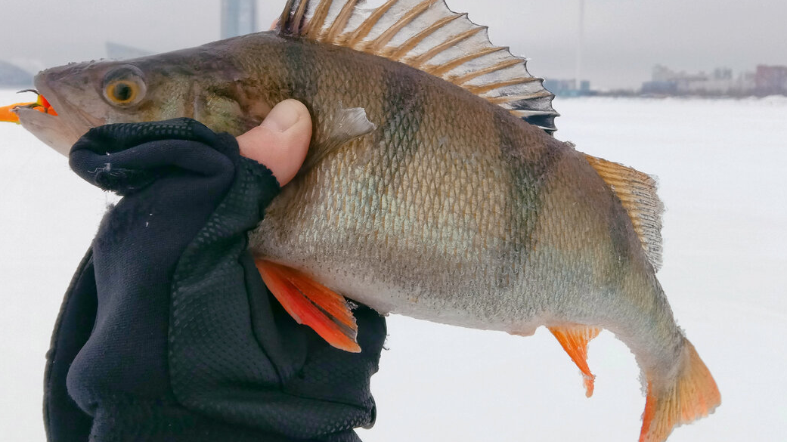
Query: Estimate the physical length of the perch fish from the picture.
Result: around 29.8cm
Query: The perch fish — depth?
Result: around 25.1cm
